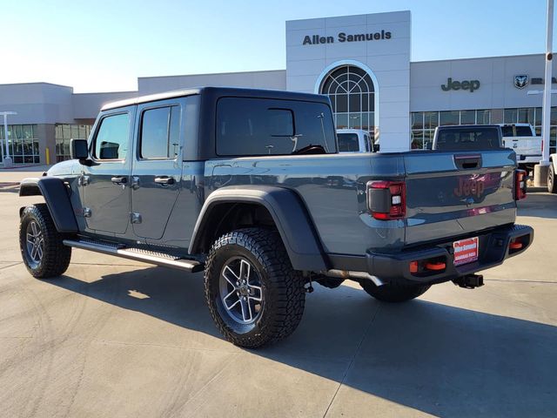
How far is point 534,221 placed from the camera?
32.4ft

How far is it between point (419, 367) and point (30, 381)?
265cm

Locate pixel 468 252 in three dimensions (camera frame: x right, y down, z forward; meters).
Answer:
(1.35, 0.31, 3.67)

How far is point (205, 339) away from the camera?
166 inches

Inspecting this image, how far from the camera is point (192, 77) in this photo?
3822 centimetres

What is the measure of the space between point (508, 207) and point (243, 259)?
2128 millimetres

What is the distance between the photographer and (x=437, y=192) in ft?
11.3

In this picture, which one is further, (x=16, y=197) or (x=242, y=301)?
(x=16, y=197)

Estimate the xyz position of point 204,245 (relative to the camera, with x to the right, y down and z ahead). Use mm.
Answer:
(-609, 299, 4281)

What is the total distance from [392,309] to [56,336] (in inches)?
118

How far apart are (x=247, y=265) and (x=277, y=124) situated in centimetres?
154

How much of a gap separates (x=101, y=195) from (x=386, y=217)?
3307 mm

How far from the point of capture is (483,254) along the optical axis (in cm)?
383

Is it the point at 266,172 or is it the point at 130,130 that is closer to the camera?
the point at 266,172

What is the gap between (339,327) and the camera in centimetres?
442

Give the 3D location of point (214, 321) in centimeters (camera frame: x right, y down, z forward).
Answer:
(-52, 91, 420)

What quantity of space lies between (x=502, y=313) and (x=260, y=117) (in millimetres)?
2828

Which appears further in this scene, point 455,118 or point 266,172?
point 455,118

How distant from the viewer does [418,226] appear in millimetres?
3316

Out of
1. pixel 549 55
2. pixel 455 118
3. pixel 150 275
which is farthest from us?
pixel 455 118

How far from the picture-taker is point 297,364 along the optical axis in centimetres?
369

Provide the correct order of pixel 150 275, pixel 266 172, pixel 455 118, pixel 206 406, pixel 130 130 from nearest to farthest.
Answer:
pixel 206 406, pixel 266 172, pixel 130 130, pixel 150 275, pixel 455 118

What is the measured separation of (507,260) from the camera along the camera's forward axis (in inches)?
264
